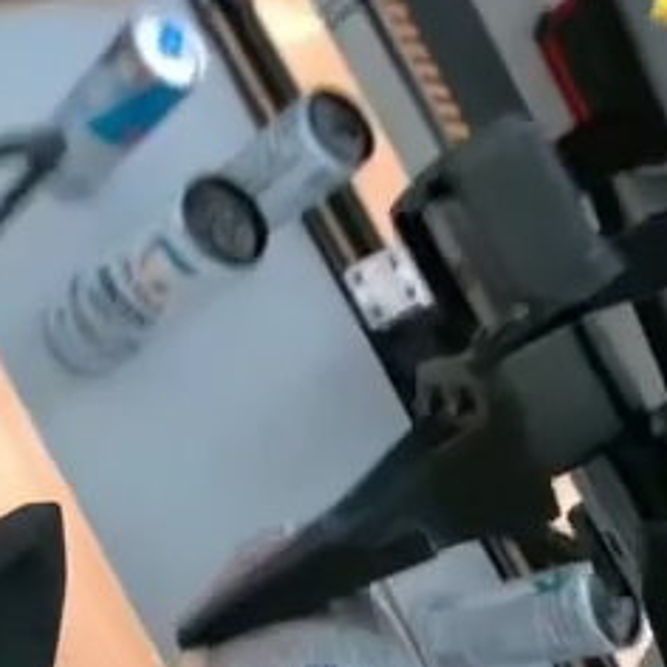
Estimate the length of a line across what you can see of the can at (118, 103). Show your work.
True size ≈ 5.0 cm
Edges: (86, 72), (149, 133)
Apparent size = √((149 − 86)² + (133 − 72)²) = 88 px
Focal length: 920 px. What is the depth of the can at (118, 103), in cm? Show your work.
Depth = focal length × true size / apparent size = 920 × 5.0 / 88 = 52.3 cm
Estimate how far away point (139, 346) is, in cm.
54.2
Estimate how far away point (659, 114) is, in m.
0.96
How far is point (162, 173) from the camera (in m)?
0.66
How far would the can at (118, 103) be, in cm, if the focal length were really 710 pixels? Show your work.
Depth = focal length × true size / apparent size = 710 × 5.0 / 88 = 40.3 cm
